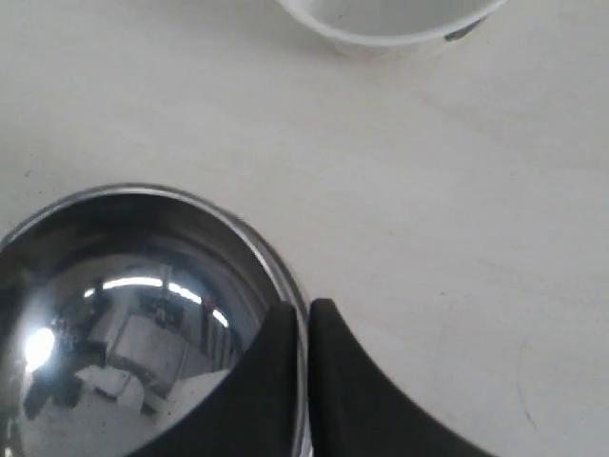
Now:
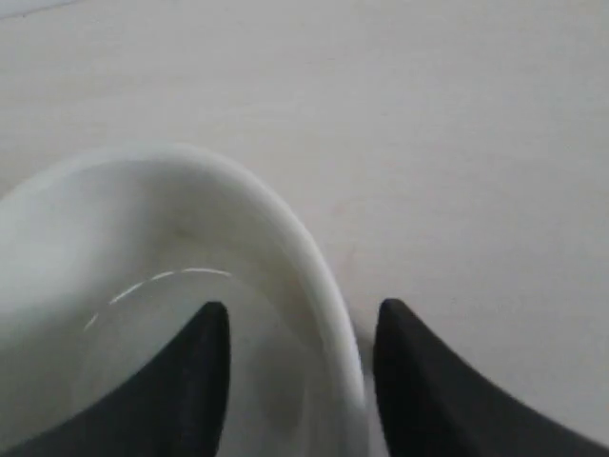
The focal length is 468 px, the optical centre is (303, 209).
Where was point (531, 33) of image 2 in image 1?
out of view
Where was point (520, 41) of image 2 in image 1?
out of view
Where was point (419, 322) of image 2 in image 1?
on the gripper
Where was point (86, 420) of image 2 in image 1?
on the gripper
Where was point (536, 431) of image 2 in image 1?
on the gripper
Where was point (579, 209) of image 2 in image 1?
out of view
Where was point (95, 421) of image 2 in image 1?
on the gripper
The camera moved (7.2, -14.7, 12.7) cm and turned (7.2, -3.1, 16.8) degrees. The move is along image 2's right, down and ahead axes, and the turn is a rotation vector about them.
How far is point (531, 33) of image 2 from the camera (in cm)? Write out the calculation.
Same point in image 1: out of view, so can't triangulate
Estimated depth ≈ 15.1 cm
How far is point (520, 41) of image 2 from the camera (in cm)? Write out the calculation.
Same point in image 1: out of view, so can't triangulate
Estimated depth ≈ 15.1 cm
